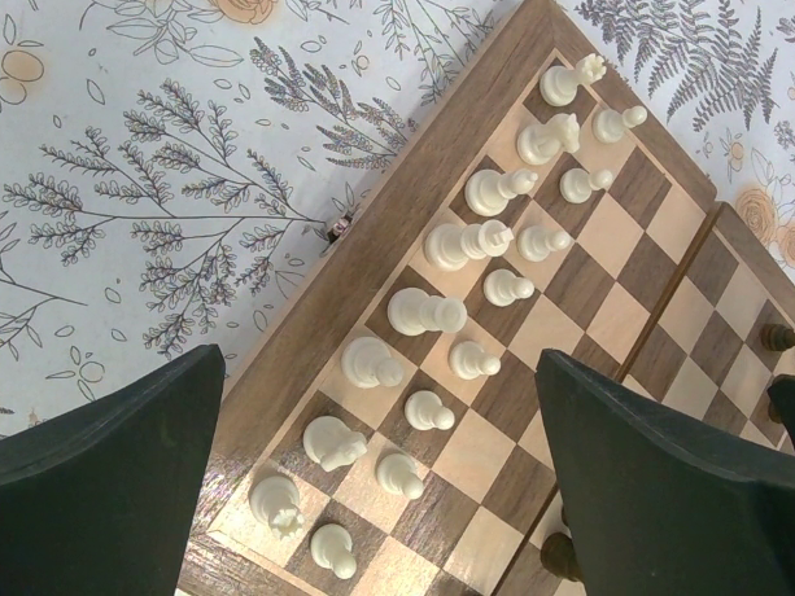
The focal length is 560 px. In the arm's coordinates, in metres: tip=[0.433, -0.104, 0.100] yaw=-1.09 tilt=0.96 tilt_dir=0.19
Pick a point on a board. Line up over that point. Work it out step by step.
Board: at (446, 543)
Going straight down, the gripper lands at: (314, 344)
Gap right in the image ≈ 0.057 m
Gap up in the image ≈ -0.085 m
Image right, in the arm's axes = (cos(yaw), sin(yaw)) = (cos(-1.09), sin(-1.09)) = (0.462, -0.887)
Image up, in the arm's axes = (-sin(yaw), cos(yaw)) = (0.887, 0.462)
Move = gap right × image right + gap up × image up = 0.057 × (0.462, -0.887) + (-0.085) × (0.887, 0.462) = (-0.049, -0.090) m
Goal = tip + move = (0.433, -0.104) + (-0.049, -0.090) = (0.384, -0.194) m
Length of the move = √((-0.049)² + (-0.090)²) = 0.102 m
Lined up already (within 0.02 m)? 0.102 ≥ 0.02, so no
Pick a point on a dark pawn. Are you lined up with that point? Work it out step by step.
Dark pawn: at (778, 337)
Going straight down, the gripper lands at: (314, 344)
Gap right in the image ≈ 0.254 m
Gap up in the image ≈ -0.002 m
Image right, in the arm's axes = (cos(yaw), sin(yaw)) = (cos(-1.09), sin(-1.09)) = (0.462, -0.887)
Image up, in the arm's axes = (-sin(yaw), cos(yaw)) = (0.887, 0.462)
Move = gap right × image right + gap up × image up = 0.254 × (0.462, -0.887) + (-0.002) × (0.887, 0.462) = (0.116, -0.226) m
Goal = tip + move = (0.433, -0.104) + (0.116, -0.226) = (0.549, -0.330) m
Length of the move = √(0.116² + (-0.226)²) = 0.254 m
Lined up (within 0.02 m)? 0.254 ≥ 0.02, so no
